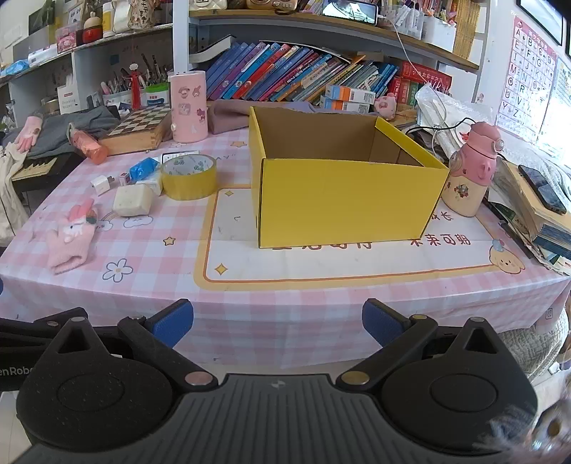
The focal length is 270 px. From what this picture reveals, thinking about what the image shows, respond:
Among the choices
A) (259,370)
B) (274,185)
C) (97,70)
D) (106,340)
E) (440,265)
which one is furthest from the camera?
(97,70)

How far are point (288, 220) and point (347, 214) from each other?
0.232 feet

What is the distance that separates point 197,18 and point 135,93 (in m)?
0.28

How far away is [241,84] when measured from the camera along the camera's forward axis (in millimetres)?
701

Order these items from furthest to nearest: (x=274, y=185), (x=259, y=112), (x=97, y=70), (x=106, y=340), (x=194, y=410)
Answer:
1. (x=97, y=70)
2. (x=259, y=112)
3. (x=274, y=185)
4. (x=106, y=340)
5. (x=194, y=410)

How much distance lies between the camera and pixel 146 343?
0.220 feet

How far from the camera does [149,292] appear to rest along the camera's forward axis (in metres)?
0.26

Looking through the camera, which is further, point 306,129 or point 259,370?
point 306,129

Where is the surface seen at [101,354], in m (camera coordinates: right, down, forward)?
(-0.047, 0.031, 0.056)

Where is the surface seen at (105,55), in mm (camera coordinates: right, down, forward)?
(-666, -711, 687)

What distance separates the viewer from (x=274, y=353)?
0.33 metres

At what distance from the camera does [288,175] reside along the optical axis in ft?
0.84

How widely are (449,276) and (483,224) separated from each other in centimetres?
21.7

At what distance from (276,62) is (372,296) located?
70.2 centimetres

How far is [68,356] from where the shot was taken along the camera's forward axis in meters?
0.05

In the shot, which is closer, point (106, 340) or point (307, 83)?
point (106, 340)

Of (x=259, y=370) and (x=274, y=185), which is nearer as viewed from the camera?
(x=274, y=185)

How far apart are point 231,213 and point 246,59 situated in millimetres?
562

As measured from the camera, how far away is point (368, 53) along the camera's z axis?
0.68 meters

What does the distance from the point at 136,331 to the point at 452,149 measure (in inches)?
25.90

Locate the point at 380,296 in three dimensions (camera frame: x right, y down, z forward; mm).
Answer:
(115, 64, 278)

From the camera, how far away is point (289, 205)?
28.2 centimetres

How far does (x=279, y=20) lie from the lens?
21.78 inches
